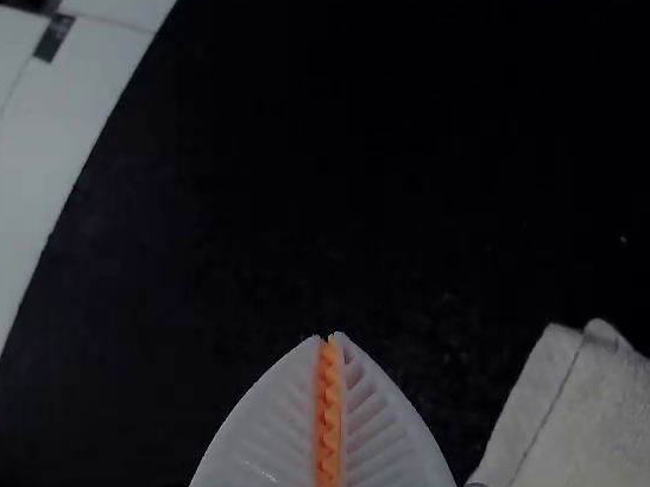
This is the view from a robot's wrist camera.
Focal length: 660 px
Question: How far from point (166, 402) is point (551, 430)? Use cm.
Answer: 19.4 centimetres.

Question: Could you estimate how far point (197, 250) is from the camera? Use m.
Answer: 0.335 metres.

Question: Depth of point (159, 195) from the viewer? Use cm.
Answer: 35.9 centimetres.

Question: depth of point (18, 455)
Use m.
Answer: 0.382 metres.

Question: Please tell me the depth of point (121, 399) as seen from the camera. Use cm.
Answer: 34.1 centimetres.

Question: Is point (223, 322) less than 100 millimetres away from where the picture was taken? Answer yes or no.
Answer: No.

